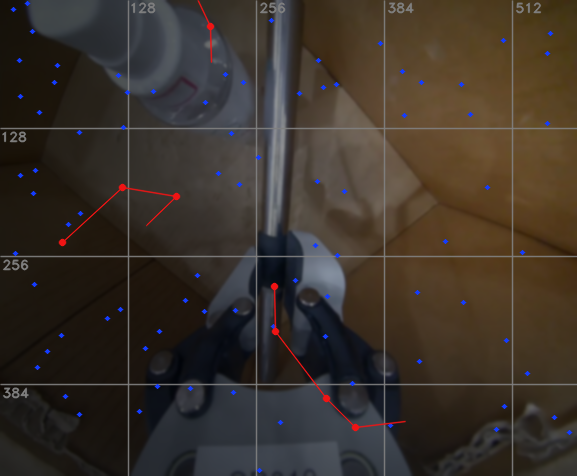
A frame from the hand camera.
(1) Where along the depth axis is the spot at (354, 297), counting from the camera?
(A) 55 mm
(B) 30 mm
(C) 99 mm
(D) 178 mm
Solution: (D)
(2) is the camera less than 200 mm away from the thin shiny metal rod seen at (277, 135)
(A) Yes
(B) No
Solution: (A)
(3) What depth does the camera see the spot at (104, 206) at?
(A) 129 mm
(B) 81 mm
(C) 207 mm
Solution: (C)
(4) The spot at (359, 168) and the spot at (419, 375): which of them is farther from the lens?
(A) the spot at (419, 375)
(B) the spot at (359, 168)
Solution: (B)
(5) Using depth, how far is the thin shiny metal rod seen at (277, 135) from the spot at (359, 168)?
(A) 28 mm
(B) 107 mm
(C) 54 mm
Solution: (B)
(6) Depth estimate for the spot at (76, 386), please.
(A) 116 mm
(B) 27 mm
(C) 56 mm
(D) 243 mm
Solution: (A)
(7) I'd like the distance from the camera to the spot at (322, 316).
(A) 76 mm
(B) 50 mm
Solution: (A)
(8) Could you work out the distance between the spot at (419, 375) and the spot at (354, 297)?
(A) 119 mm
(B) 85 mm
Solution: (B)
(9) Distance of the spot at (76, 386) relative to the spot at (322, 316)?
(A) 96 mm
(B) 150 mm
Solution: (B)
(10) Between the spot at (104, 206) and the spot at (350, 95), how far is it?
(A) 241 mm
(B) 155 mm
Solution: (A)
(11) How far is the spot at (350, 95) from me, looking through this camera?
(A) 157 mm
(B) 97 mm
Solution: (A)
